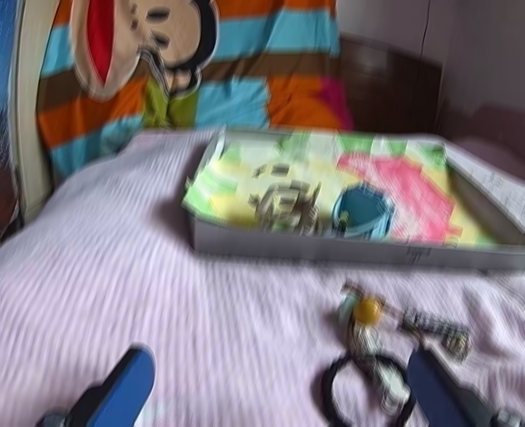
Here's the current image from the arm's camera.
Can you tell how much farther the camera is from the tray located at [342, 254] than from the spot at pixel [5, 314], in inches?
4.9
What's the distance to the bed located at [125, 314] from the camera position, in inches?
6.0
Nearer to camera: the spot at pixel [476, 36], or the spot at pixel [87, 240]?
spot at pixel [87, 240]
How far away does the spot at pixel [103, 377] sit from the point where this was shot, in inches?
4.6
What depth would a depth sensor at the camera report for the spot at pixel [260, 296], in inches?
7.9
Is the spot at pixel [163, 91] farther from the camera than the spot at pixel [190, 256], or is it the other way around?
spot at pixel [163, 91]
